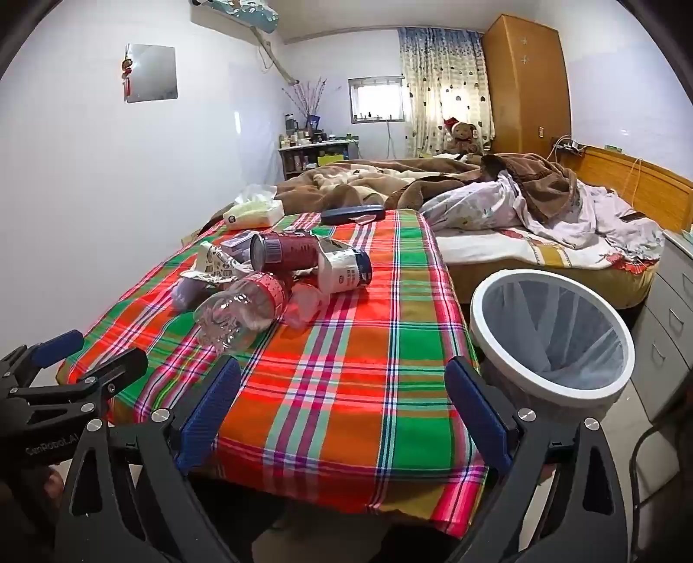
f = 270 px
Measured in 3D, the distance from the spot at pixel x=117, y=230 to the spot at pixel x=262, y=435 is 1.306 metres.
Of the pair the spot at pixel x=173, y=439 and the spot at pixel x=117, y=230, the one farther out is the spot at pixel x=117, y=230.
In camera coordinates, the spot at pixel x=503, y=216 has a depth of 0.771 metres.
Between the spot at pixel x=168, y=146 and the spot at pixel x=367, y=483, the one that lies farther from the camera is the spot at pixel x=168, y=146.
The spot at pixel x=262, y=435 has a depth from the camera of 0.177 metres.
